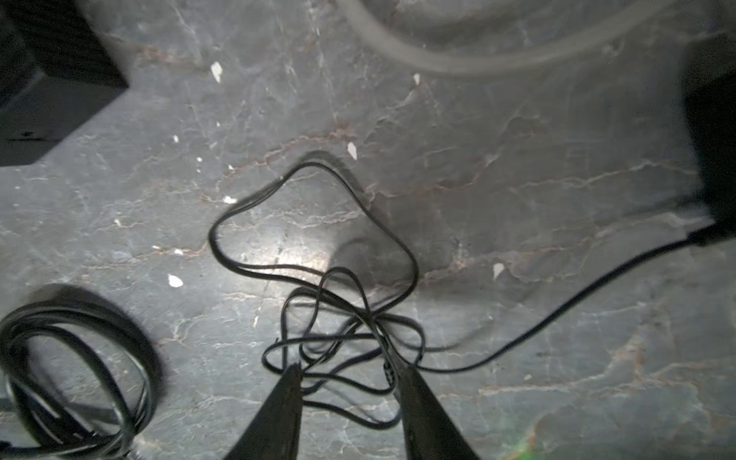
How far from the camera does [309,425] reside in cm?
15.7

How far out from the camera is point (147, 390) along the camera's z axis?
0.147 m

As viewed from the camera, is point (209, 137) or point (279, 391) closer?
point (279, 391)

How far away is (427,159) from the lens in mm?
101

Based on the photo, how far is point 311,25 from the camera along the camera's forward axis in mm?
91

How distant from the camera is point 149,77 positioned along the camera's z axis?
102 mm

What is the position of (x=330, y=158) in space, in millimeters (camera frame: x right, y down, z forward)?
(-9, -28, 105)

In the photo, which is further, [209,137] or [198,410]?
[198,410]

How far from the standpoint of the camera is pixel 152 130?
109mm

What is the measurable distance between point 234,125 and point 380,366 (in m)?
0.129

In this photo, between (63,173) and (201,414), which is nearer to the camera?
(63,173)

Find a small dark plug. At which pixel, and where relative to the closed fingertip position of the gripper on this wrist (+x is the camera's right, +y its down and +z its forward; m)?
(388, 368), offset (0.019, 0.017, 0.039)

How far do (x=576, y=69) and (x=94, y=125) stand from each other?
18.8 centimetres

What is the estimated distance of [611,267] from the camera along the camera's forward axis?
0.106m

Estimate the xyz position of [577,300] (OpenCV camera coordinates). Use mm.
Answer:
(98, 29, 112)

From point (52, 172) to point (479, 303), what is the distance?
8.13 inches

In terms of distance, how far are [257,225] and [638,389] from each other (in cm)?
19.5

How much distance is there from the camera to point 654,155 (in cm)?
9.2
